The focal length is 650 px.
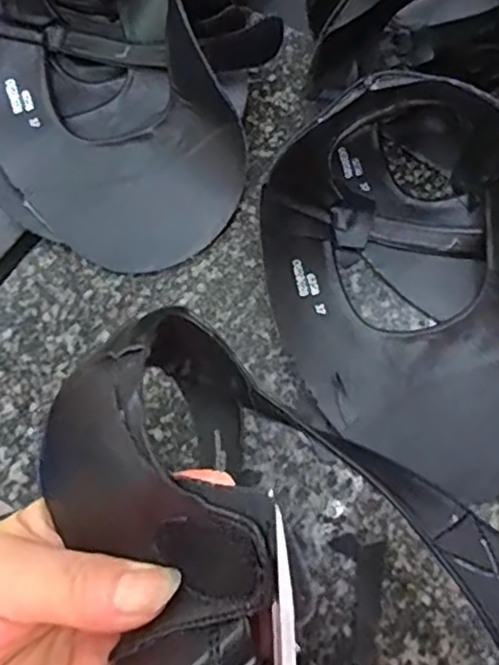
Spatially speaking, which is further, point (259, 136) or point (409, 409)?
point (259, 136)

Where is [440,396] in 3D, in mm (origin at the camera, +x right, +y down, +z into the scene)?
(103, 32, 345)

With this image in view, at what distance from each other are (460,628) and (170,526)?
7.47 inches

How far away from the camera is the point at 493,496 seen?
1.083ft

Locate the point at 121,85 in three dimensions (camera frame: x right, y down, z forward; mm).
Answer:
(-82, -164, 417)

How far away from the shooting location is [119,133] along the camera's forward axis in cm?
40.8

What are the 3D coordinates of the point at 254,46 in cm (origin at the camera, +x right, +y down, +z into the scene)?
(0.4, -17.8, 38.2)

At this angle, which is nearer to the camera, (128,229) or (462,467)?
(462,467)

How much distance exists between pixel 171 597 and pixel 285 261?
0.664 feet

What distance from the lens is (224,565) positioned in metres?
0.189

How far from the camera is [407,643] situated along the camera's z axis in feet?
1.052

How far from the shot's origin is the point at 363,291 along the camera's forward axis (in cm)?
37.6

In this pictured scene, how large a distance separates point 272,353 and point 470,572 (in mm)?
182

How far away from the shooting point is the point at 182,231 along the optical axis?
397 millimetres

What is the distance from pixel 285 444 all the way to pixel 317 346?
5.4 centimetres

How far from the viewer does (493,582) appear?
0.679ft

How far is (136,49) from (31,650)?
1.078 ft

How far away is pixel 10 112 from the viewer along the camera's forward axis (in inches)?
15.96

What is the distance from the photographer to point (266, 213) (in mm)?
358

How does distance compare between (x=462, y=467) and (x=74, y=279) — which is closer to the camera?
(x=462, y=467)

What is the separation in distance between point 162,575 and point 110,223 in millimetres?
252
